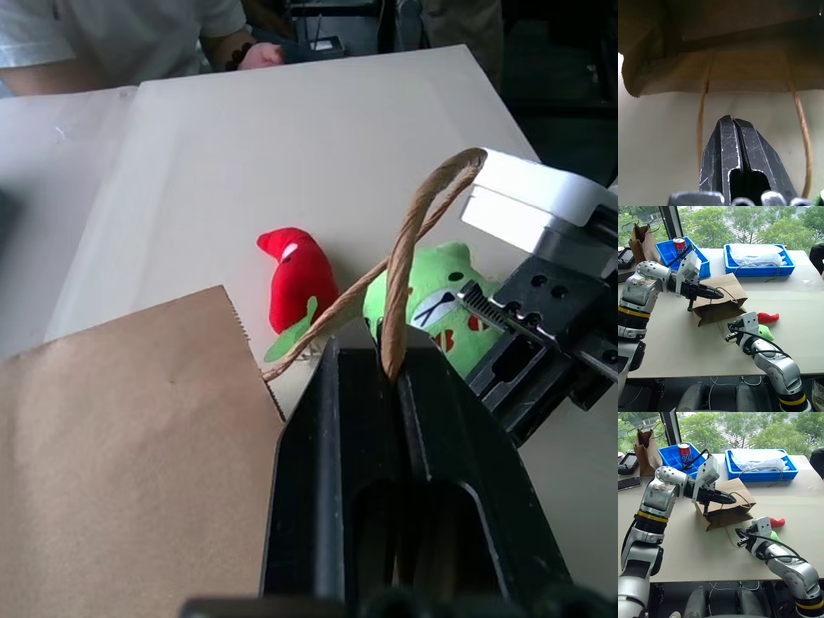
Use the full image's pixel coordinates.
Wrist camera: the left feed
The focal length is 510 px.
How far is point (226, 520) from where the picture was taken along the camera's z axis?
120 mm

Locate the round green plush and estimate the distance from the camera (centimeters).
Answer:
(430, 303), 26.7 centimeters

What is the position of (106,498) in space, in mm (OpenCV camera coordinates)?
(-50, 47, 126)

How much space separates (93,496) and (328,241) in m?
0.265

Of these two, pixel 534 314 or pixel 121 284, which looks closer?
pixel 534 314

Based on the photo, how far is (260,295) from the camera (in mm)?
340

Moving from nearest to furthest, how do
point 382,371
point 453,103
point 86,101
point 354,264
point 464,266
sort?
point 382,371 → point 464,266 → point 354,264 → point 453,103 → point 86,101

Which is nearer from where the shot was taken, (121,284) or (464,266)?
(464,266)

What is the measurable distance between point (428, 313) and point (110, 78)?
2.232ft

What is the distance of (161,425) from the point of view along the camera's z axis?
0.140m

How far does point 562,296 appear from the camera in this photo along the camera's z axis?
0.546ft

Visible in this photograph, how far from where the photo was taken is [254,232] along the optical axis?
1.264ft

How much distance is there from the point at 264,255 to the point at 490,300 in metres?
0.216

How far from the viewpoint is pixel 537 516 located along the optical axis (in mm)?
59

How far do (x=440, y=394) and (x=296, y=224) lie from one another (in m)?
0.326

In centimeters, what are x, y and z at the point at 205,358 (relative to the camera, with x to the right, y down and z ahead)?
(-3.1, 1.5, 15.4)

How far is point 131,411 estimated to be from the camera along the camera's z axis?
144mm

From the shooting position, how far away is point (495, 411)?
170 millimetres
